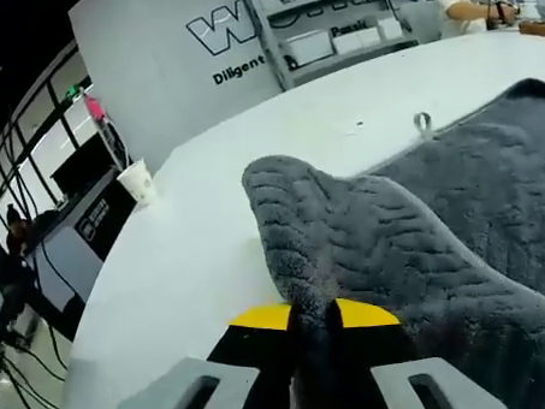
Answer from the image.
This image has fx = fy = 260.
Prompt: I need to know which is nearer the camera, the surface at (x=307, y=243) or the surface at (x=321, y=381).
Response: surface at (x=321, y=381)

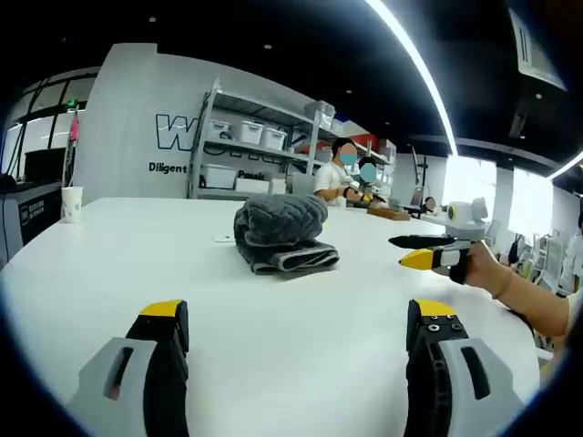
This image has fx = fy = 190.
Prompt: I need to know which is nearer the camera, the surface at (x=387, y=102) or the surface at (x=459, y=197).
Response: surface at (x=387, y=102)

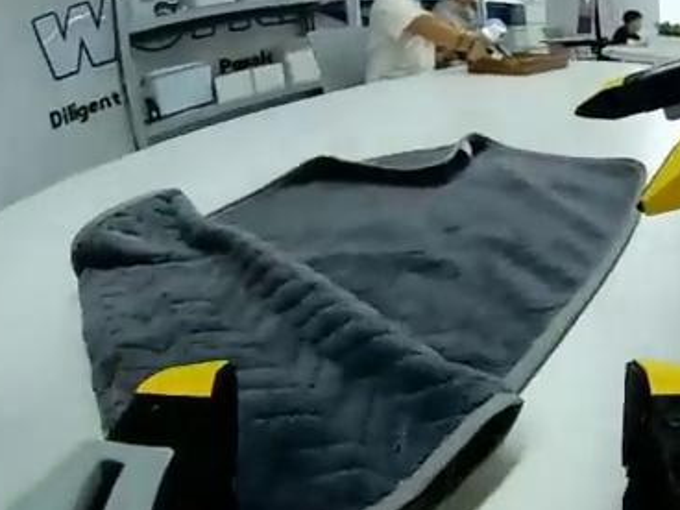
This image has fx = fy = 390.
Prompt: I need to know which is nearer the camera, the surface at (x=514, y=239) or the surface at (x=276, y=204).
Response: surface at (x=514, y=239)

